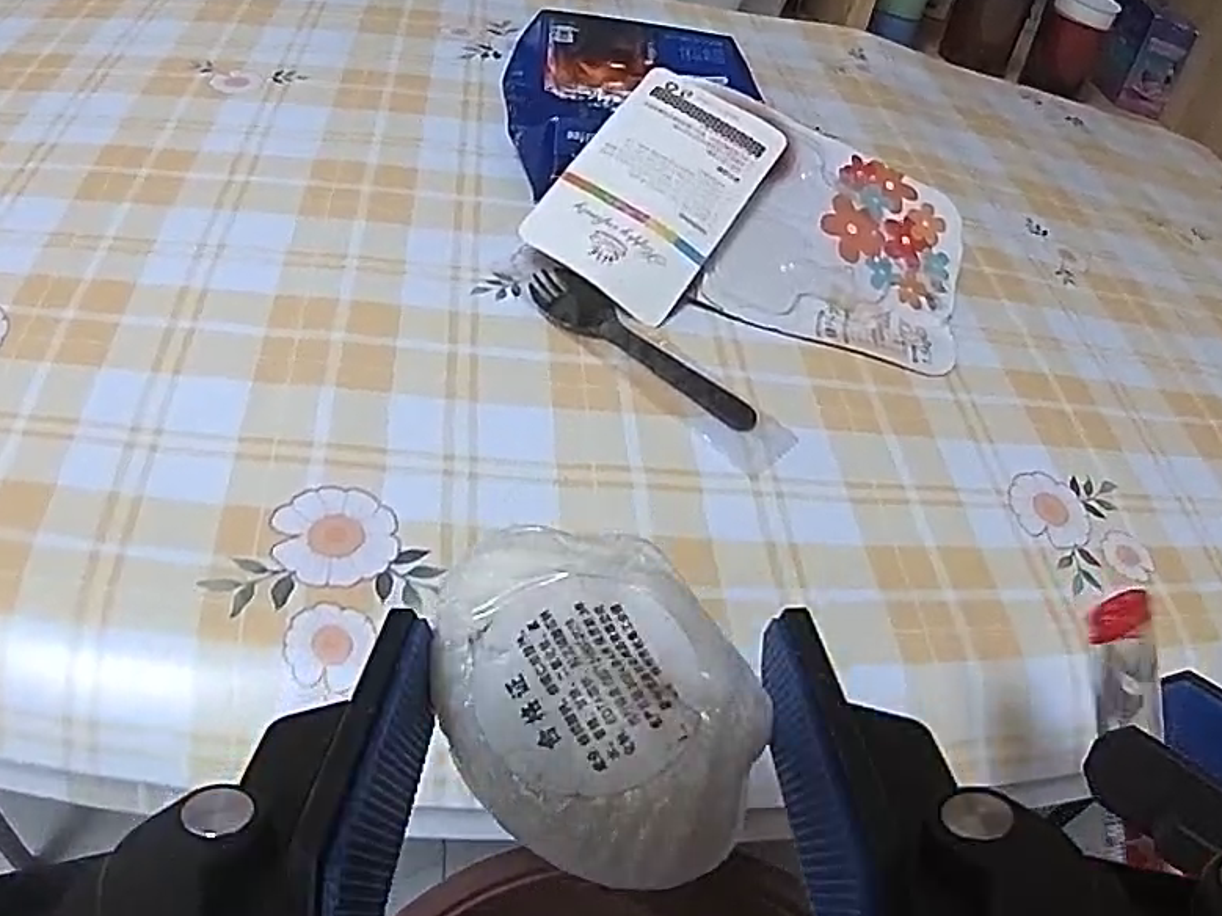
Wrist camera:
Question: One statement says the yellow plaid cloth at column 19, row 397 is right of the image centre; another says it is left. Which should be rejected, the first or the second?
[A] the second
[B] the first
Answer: B

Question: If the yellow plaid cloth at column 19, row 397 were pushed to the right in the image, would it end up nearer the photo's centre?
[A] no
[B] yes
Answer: B

